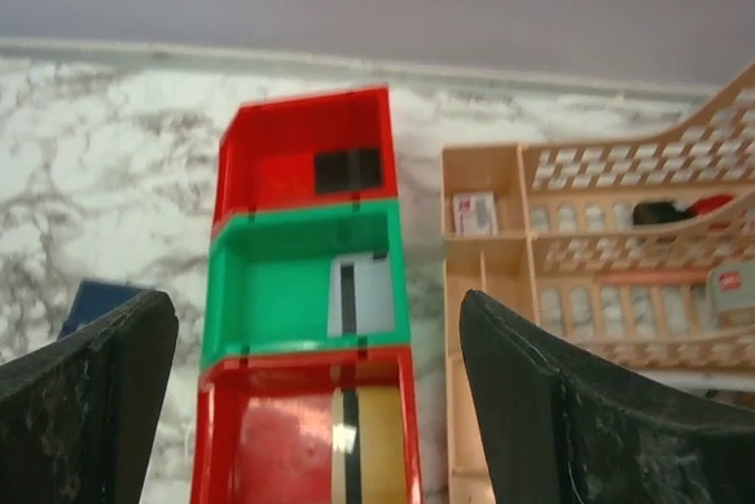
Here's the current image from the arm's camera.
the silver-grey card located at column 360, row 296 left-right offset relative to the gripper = 2.8 centimetres to the right
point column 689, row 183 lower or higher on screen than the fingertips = higher
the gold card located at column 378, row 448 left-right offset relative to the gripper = 3.9 centimetres to the right
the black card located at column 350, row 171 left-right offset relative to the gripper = 2.1 centimetres to the right
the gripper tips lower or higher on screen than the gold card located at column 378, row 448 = higher
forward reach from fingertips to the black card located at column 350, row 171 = 32.9 centimetres
